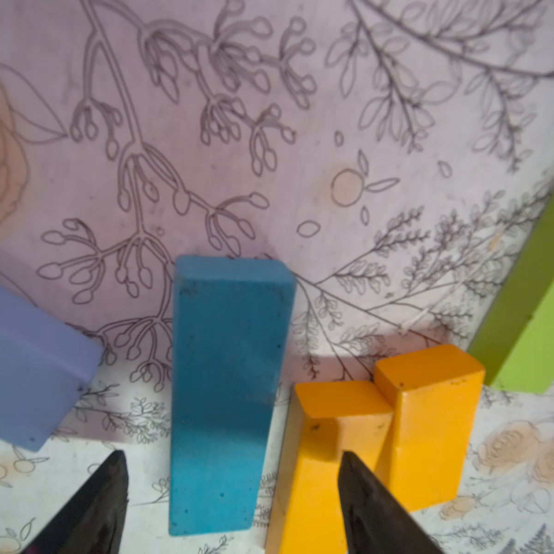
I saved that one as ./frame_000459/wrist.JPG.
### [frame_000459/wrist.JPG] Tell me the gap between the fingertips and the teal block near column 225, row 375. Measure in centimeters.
Approximately 3.3 cm

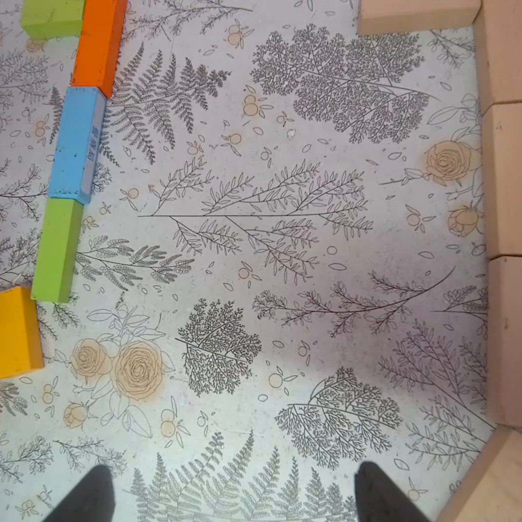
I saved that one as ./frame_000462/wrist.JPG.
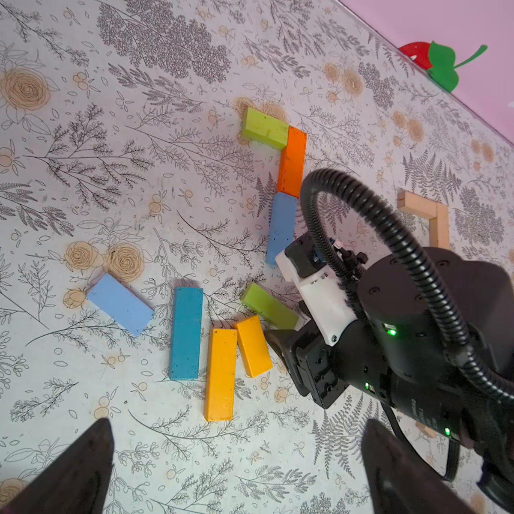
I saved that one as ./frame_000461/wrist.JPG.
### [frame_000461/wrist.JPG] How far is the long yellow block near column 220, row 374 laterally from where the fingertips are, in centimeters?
2.1 cm left

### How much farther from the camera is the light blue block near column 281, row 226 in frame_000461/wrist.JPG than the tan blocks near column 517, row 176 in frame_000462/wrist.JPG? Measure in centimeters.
15.4 cm

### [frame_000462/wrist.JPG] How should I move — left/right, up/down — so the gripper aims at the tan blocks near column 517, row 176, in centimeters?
17.0 cm right, then 5.6 cm up

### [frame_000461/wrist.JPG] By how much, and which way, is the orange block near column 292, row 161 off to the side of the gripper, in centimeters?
6.9 cm right

